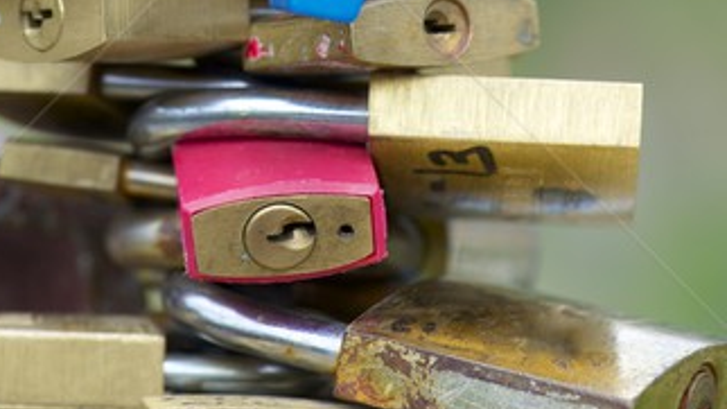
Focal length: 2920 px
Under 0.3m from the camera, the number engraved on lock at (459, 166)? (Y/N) N.
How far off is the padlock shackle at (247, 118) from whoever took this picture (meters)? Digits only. 0.385
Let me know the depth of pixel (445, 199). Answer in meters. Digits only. 0.400
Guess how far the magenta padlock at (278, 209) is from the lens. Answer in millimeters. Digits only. 371
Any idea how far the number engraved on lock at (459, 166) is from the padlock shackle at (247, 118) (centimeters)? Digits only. 2.9
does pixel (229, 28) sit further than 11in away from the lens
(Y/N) Y.
